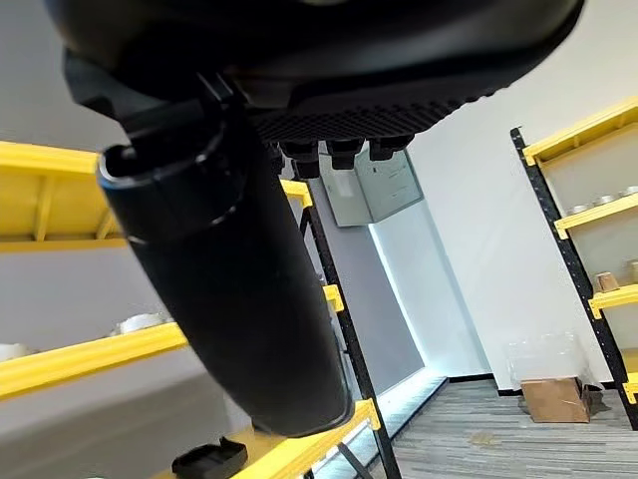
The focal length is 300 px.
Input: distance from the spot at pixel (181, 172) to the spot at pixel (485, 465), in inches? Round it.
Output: ~77 in
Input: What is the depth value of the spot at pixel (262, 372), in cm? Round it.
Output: ~7 cm
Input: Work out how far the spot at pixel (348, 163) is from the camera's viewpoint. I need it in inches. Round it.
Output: ~5 in
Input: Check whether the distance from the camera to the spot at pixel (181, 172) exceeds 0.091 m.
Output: No
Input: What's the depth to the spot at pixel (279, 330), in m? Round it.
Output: ~0.06 m
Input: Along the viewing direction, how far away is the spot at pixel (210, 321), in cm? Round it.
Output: ~6 cm
